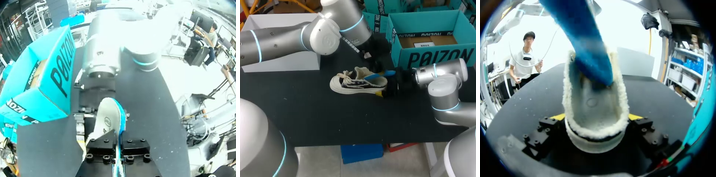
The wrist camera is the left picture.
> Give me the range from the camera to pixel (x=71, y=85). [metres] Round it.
Around 0.31 metres.
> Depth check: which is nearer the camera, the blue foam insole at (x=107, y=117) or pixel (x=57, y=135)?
The blue foam insole at (x=107, y=117).
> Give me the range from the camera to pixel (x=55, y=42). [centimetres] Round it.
Around 38 centimetres.
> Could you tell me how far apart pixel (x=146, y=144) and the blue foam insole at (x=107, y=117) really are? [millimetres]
Around 71 millimetres.
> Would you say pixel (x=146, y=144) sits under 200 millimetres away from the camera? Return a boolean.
True
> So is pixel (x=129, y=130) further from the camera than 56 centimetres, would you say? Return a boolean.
False
